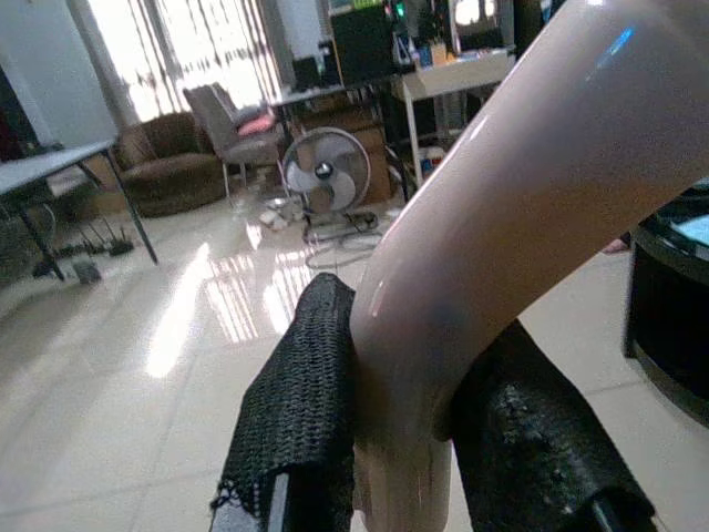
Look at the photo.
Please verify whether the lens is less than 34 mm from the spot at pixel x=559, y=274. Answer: no
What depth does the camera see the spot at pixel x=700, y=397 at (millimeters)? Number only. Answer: 892
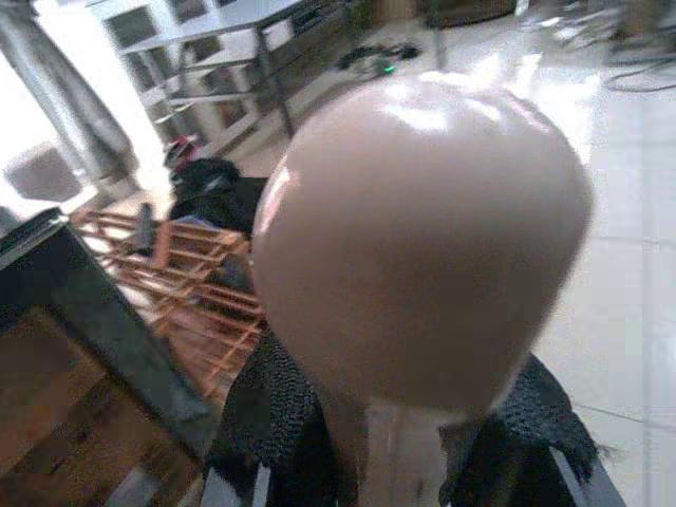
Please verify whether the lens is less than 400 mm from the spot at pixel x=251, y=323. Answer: no
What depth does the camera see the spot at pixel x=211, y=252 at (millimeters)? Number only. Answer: 732
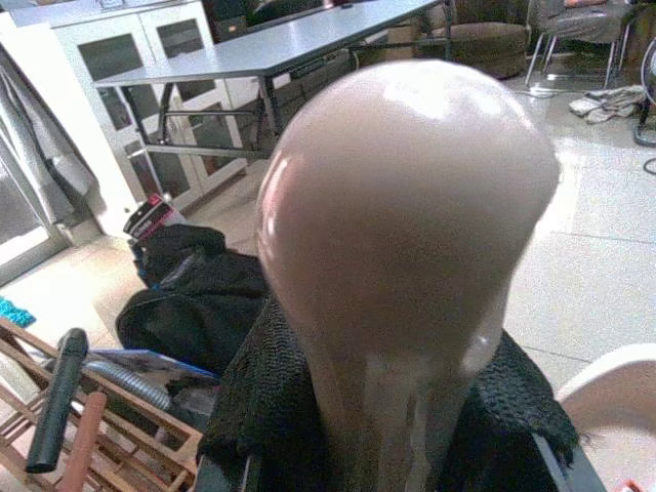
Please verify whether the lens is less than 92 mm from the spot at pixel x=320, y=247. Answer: yes
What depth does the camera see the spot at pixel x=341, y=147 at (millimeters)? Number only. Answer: 64
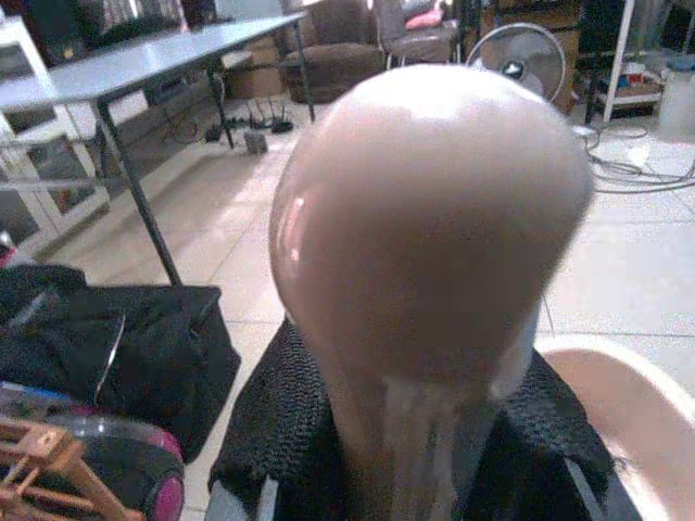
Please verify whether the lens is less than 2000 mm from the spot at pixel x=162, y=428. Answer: yes
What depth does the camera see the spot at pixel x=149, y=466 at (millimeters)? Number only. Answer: 734
